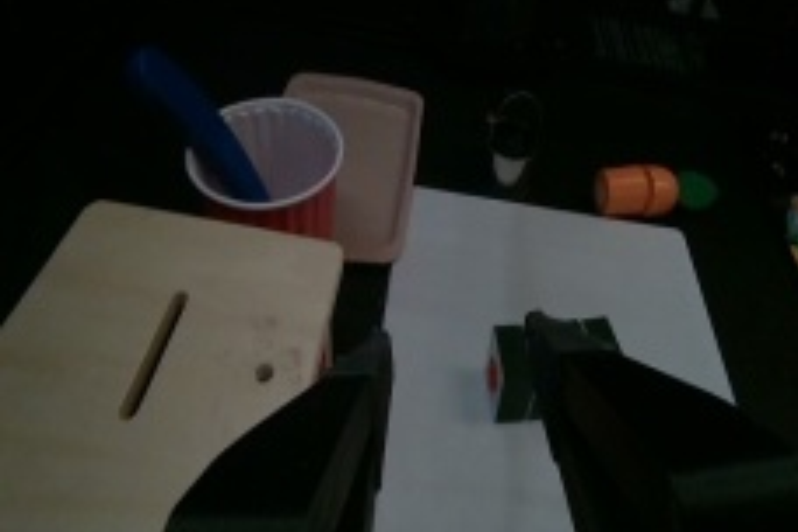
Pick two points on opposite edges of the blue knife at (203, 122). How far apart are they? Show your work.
Real span ≈ 2.5 cm
Edges: (187, 136), (219, 110)
Span in pixels = √((219 - 187)² + (136 - 110)²) = 41 px
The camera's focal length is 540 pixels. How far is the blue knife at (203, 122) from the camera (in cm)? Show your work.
Distance from the camera = focal length · real span / span in pixels = 540 · 2.5 / 41 = 32.9 cm
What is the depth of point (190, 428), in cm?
23.5
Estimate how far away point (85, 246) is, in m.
0.292
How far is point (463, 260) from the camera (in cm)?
47.9
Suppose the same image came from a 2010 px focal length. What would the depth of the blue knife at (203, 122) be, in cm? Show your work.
Distance from the camera = focal length · real span / span in pixels = 2010 · 2.5 / 41 = 122.6 cm
